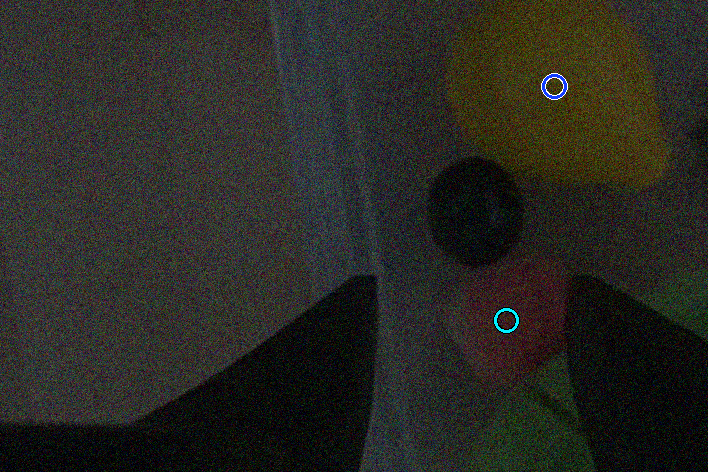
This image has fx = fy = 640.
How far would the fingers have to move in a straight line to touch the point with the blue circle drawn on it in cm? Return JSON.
{"answer_cm": 5.4}
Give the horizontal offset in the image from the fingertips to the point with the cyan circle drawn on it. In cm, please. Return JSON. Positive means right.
{"right_cm": 1.2}
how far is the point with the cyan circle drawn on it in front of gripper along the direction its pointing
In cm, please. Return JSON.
{"answer_cm": 2.8}
